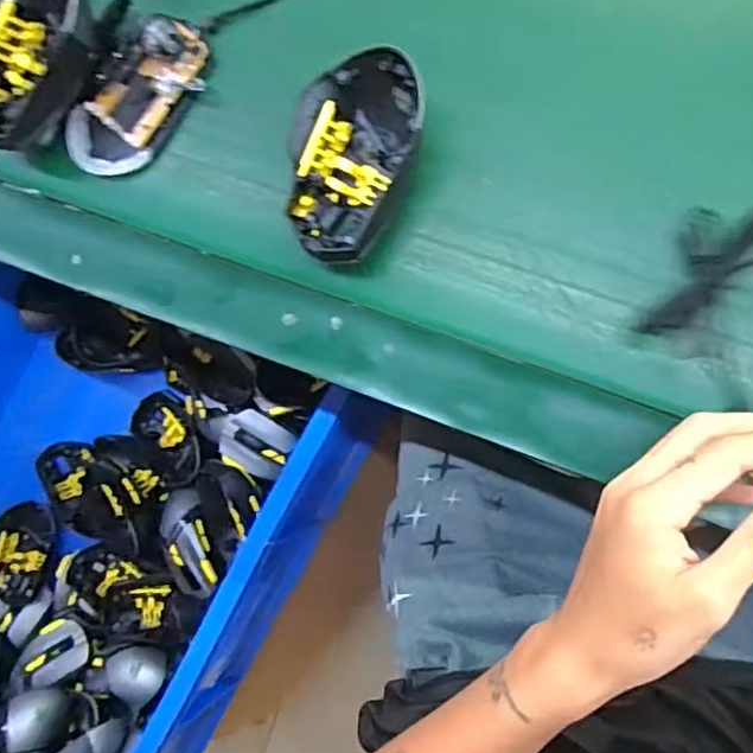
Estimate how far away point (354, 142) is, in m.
0.372
